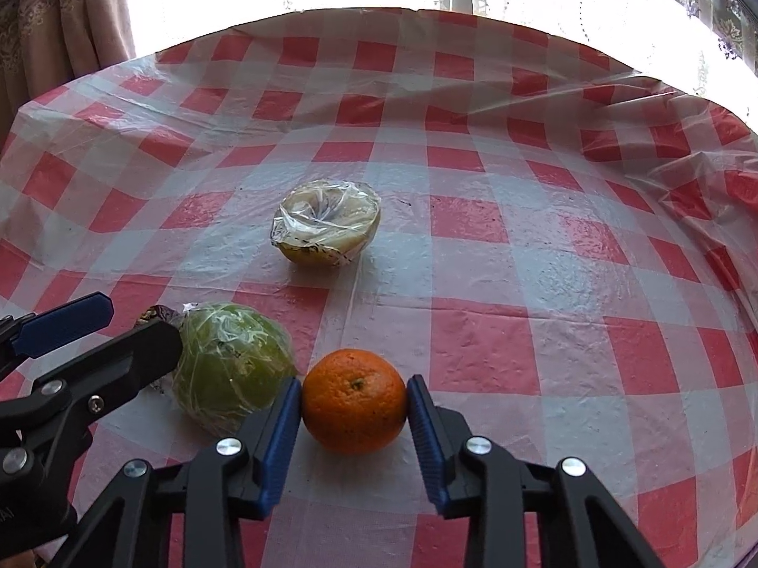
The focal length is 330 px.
Suppose I rotate this shot 90° clockwise to make it portrait. Will the green fruit at pixel [238, 354] sit lower or higher in the frame than the orange at pixel [352, 392]?
A. lower
B. higher
B.

From the camera's view, to catch the orange at pixel [352, 392] before it topples sideways into the green fruit at pixel [238, 354], put the support on its right or left side?
A. right
B. left
B.

